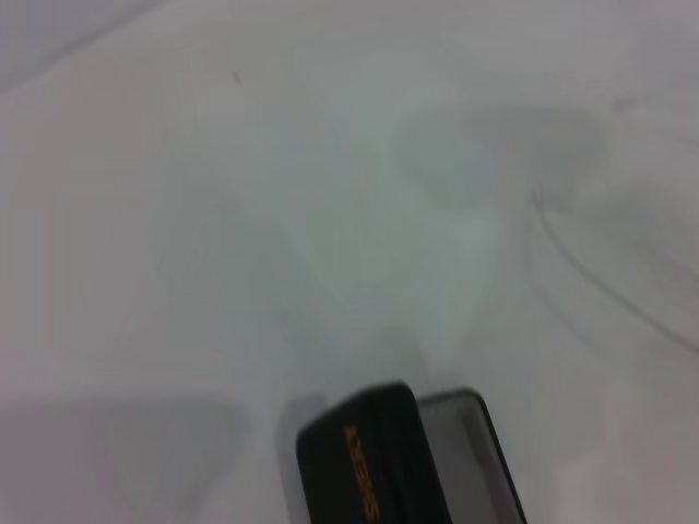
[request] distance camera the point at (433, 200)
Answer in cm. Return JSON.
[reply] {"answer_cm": 31.9}
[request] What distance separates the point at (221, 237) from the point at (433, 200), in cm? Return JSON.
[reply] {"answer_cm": 10.2}
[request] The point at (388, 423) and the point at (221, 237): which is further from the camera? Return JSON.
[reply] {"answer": "point at (221, 237)"}
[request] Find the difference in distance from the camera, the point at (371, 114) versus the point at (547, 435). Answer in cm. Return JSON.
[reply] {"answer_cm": 6.3}
